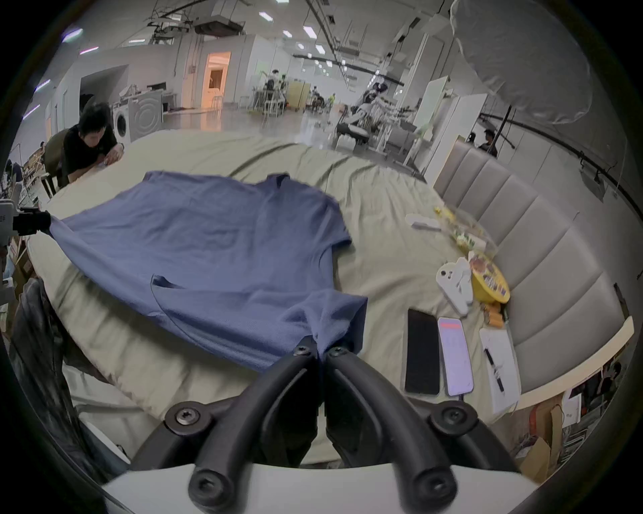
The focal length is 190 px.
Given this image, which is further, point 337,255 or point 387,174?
point 387,174

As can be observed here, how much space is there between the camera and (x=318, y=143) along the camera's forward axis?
3.046 meters

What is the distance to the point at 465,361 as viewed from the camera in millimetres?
267

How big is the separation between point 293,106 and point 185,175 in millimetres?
6922

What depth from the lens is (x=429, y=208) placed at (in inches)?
27.97

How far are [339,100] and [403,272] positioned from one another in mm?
6885

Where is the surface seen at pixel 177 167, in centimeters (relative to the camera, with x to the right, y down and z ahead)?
(-49.8, -31.2, 48.7)

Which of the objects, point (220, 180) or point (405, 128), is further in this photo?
point (405, 128)

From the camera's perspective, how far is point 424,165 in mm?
2982

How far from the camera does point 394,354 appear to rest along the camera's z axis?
26.8 centimetres

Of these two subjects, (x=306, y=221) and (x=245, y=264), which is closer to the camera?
(x=245, y=264)

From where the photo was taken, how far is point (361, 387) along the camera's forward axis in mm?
61

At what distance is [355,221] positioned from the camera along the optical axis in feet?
1.602

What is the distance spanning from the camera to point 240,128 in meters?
3.033

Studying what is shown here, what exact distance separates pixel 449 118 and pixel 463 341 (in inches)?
142.03

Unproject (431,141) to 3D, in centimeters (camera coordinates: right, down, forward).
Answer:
(207.0, -218.8, 277.6)

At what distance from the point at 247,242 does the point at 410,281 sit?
0.349 m

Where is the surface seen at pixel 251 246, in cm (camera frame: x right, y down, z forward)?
(-13.2, -2.0, 34.3)

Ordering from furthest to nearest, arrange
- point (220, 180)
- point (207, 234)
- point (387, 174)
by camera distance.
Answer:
point (387, 174)
point (220, 180)
point (207, 234)

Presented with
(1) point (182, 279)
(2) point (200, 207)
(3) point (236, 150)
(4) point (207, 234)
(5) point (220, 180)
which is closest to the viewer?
(1) point (182, 279)

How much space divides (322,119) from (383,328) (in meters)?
6.294

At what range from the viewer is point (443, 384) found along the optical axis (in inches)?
9.25

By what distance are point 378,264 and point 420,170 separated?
365.1 cm
